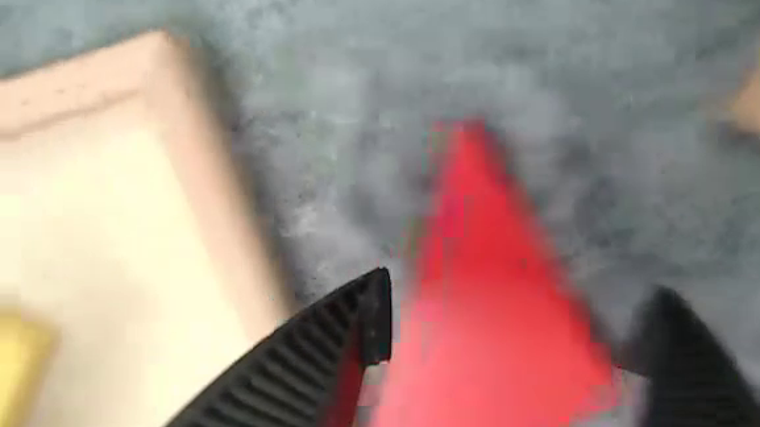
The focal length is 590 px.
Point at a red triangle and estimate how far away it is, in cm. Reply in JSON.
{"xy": [495, 365], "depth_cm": 12.9}
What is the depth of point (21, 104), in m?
0.13
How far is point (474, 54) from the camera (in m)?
0.12
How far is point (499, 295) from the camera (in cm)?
12.6
